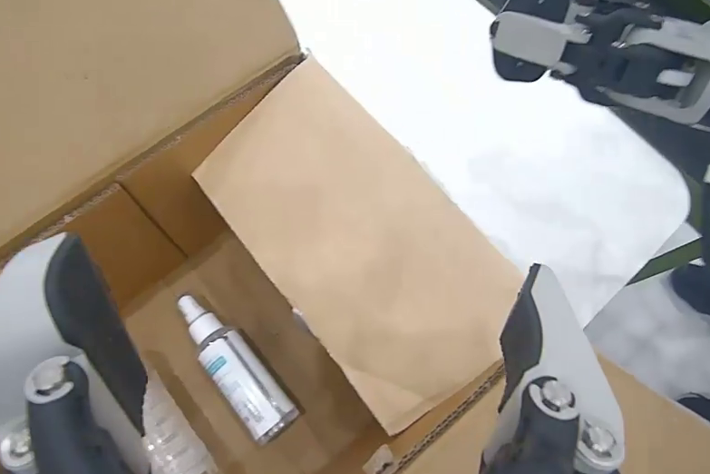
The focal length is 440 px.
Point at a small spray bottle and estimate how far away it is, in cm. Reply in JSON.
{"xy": [236, 376], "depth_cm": 34.9}
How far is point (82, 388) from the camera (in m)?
0.08
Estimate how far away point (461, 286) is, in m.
0.25
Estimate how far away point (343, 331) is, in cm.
27.4
